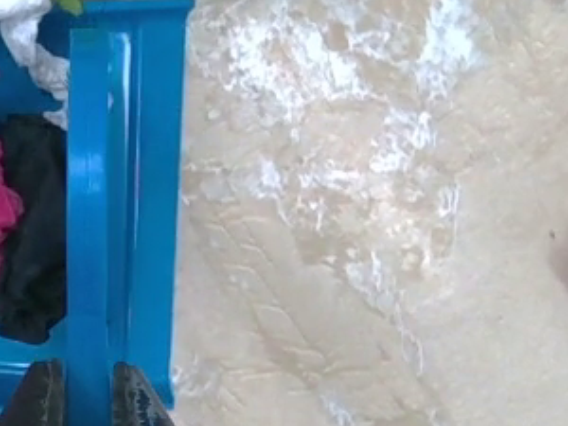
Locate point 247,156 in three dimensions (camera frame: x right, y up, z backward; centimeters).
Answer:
(-1.2, 1.7, -25.5)

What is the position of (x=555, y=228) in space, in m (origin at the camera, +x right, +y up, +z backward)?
(0.080, -0.005, -0.274)

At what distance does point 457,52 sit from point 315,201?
0.191 feet

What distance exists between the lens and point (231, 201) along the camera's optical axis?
0.845 ft

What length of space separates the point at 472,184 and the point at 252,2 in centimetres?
8.6

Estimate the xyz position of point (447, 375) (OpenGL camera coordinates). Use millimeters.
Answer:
(51, -53, -280)

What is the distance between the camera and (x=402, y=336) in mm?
275

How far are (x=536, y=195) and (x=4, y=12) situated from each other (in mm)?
166

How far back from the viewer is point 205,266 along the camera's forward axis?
260 mm

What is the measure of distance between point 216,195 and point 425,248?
6.7 centimetres

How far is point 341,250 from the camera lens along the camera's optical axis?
0.266m

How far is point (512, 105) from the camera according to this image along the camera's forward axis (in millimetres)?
264

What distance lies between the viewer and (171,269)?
9.14 inches

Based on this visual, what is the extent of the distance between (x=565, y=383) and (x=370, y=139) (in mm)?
103

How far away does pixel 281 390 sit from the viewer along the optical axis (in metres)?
0.273

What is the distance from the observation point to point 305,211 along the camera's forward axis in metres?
0.262

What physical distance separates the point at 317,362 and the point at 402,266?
4.1 cm

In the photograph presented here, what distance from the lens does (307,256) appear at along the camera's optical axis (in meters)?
0.265
